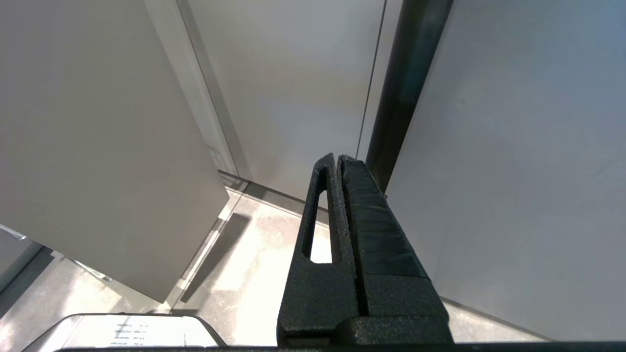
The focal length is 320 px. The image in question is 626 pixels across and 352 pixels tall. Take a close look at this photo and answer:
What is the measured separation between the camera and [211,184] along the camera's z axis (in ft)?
2.412

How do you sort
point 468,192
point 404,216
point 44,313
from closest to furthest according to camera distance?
point 468,192 < point 404,216 < point 44,313

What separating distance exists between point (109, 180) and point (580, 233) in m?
0.632

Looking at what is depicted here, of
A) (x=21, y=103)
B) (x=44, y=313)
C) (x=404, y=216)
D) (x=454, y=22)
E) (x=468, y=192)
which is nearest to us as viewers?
(x=454, y=22)

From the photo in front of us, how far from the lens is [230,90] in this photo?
0.563 meters

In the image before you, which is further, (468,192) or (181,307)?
(181,307)

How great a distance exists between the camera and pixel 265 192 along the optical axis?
90.1cm

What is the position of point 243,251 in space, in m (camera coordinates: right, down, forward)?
(-0.184, 0.196, 0.836)

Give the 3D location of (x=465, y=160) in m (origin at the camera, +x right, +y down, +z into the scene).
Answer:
(0.177, -0.020, 0.364)

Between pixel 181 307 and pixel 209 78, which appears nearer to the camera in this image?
pixel 209 78

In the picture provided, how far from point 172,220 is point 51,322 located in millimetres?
436

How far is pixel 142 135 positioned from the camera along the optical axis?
0.485 meters

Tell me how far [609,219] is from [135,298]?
0.912 m

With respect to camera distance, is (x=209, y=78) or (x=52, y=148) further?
(x=209, y=78)

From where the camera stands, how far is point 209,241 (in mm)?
847

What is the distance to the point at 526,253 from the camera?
1.500ft

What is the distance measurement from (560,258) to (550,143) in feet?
0.741

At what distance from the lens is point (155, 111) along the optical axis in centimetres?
49.5

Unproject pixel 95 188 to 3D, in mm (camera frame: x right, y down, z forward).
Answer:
(-303, 16, 437)

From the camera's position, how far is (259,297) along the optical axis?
2.553 ft

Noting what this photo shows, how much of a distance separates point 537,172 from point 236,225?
713 mm

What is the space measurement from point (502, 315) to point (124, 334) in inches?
28.82

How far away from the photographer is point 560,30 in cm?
23.0
